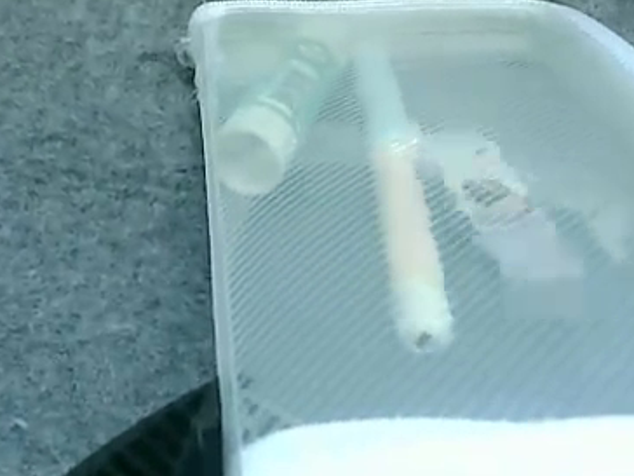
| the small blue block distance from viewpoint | No small blue block in this image. |
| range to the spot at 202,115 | 10.2 inches. |
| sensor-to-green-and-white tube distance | 10.0 inches. |
